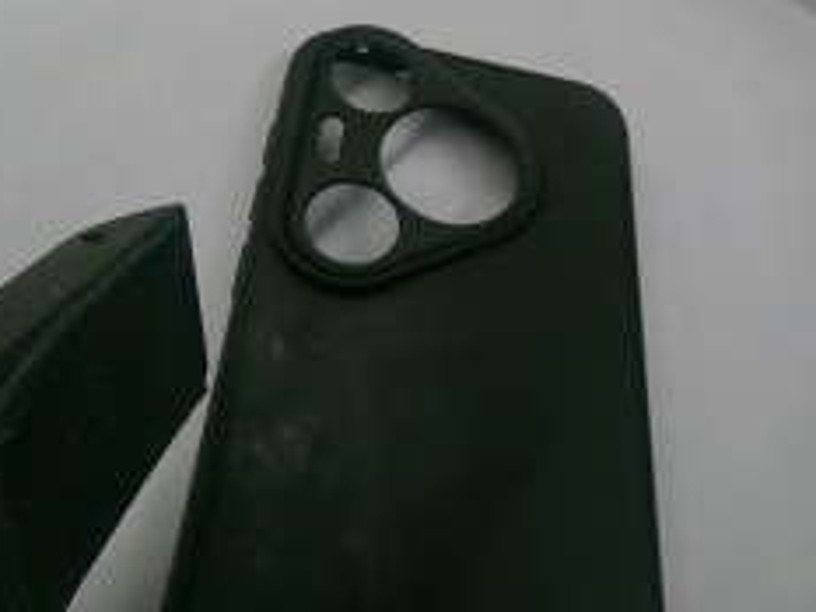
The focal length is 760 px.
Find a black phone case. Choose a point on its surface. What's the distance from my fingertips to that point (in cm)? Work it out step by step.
Where the fingertips would meet: at (561, 234), depth ~ 11.2 cm
Black phone case: at (425, 487), depth ~ 12.3 cm
Forward = object depth - fingertip depth = 12.3 - 11.2 = 1.1 cm
Right of the fingertips ~ -2.1 cm
Down from the fingertips ~ 4.1 cm
Total distance = sqrt(forward**2 + right**2 + down**2) = sqrt(1.1**2 + (-2.1)**2 + 4.1**2) = 4.7 cm
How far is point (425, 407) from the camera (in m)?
0.13
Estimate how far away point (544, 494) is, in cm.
12.8
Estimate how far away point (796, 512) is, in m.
0.15
